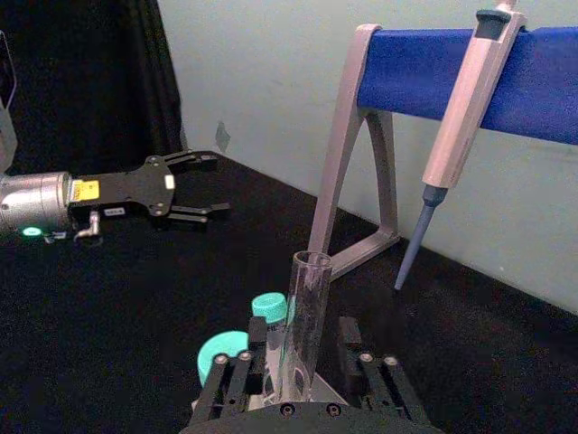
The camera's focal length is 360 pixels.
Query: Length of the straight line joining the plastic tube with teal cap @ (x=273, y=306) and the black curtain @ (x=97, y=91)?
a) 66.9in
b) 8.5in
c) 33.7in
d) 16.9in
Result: c) 33.7in
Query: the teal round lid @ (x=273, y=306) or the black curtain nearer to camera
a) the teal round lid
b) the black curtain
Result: a) the teal round lid
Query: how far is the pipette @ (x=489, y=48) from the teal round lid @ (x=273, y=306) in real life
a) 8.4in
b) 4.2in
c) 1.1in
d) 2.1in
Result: a) 8.4in
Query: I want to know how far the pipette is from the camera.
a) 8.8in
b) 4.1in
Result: a) 8.8in
